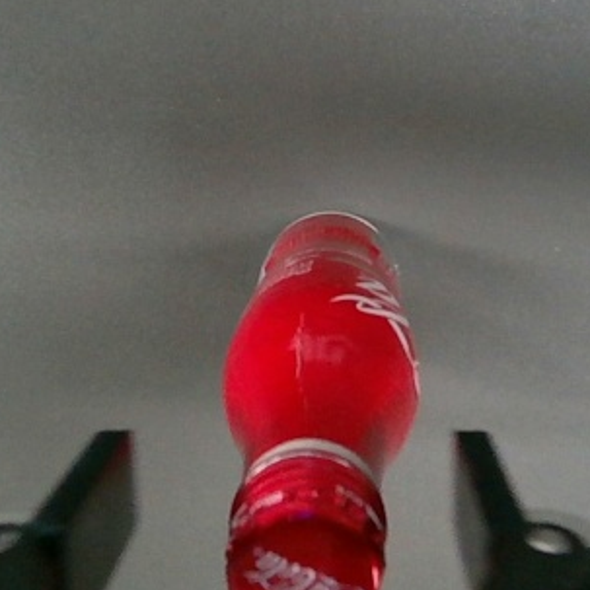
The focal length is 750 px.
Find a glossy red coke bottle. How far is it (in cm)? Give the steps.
Location: (322, 384)
Edges: (231, 430), (412, 426)
Apparent span = sqrt((412 - 231)^2 + (430 - 426)^2) = 181 px
Real span ≈ 4.2 cm
Distance = focal length * real span / apparent span = 750 * 4.2 / 181 = 17.4 cm
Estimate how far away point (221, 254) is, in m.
0.305
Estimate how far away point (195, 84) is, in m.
0.294
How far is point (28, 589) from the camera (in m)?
0.093
